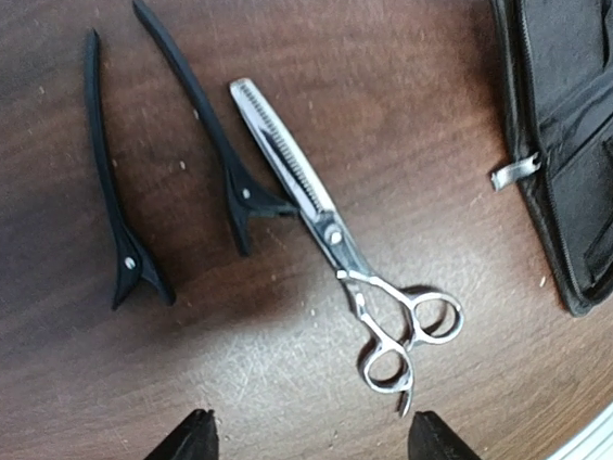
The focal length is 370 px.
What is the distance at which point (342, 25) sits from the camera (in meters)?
0.142

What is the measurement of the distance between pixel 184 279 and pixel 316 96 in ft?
0.298

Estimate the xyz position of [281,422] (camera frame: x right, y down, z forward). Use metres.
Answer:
(-0.012, 0.089, 0.152)

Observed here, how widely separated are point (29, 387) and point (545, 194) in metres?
0.271

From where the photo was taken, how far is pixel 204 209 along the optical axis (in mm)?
138

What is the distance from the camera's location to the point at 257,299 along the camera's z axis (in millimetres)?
146

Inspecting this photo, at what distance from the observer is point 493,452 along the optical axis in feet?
0.602

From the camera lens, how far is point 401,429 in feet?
0.545

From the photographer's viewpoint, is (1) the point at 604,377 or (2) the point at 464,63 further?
(1) the point at 604,377

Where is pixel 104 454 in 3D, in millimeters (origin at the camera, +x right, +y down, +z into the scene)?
(-100, 109, 137)

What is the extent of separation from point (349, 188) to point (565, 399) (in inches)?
8.62

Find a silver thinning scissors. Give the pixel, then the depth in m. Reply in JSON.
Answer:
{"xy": [328, 226], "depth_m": 0.147}

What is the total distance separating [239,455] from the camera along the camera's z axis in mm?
150

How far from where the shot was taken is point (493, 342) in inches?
6.77

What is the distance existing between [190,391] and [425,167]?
0.143 metres

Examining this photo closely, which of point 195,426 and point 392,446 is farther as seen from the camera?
point 392,446

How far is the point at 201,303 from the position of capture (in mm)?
141

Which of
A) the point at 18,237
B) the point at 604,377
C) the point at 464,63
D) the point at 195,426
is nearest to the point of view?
the point at 195,426
